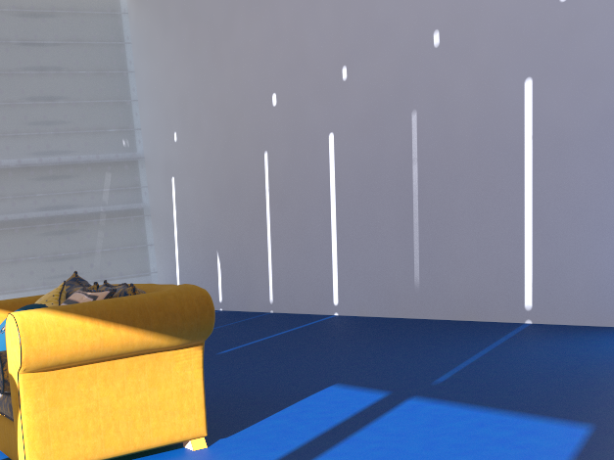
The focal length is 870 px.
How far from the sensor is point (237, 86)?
11916 mm

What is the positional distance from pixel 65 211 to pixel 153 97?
239cm

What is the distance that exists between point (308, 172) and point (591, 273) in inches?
165

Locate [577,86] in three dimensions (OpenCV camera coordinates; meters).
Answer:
(2.20, -1.17, 7.24)

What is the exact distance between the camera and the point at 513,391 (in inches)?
199

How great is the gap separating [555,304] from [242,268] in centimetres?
556

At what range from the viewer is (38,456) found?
3.98 metres

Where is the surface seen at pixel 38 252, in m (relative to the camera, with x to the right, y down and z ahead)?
(-4.33, 0.36, 13.77)

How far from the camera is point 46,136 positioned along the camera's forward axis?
13.9 m

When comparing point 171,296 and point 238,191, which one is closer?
point 171,296

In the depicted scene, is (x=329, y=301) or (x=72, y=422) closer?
(x=72, y=422)

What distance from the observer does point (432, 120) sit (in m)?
8.72

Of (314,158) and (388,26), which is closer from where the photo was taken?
(388,26)

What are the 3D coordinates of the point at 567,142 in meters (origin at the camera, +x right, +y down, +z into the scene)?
(2.16, -0.73, 7.38)

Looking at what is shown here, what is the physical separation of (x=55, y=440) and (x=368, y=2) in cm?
662

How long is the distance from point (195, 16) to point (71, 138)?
3.12 m

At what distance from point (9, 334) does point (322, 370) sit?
305 cm

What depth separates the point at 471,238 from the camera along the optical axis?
27.6ft

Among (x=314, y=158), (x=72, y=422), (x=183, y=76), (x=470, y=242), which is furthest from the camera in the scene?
(x=183, y=76)

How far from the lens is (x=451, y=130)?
8.51 meters

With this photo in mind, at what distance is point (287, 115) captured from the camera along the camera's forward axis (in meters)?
10.9

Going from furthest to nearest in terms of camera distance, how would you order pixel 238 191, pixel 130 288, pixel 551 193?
pixel 238 191 > pixel 551 193 > pixel 130 288

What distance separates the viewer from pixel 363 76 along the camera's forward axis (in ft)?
31.4
